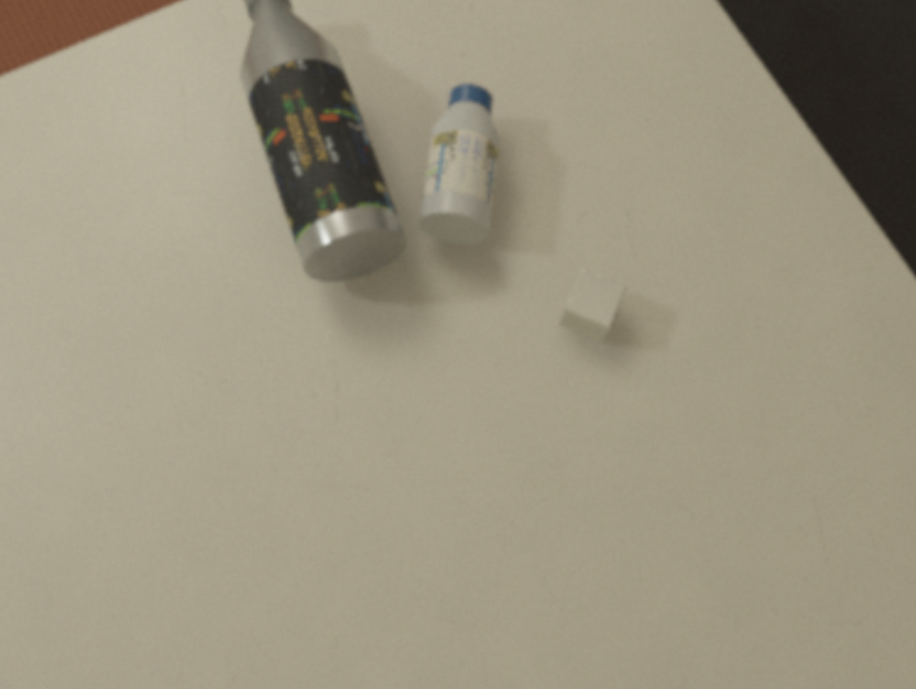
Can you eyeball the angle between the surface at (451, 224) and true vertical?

2°

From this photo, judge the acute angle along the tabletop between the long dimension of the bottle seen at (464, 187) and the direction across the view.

83°

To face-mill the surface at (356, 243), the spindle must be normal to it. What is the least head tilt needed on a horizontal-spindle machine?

1°

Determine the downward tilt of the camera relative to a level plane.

73°

